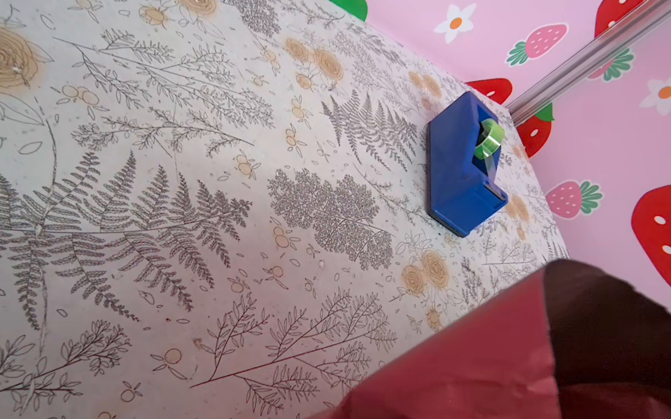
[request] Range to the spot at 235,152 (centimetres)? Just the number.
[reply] 29.6
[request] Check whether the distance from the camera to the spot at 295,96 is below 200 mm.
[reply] No.
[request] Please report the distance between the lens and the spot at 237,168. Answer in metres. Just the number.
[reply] 0.290
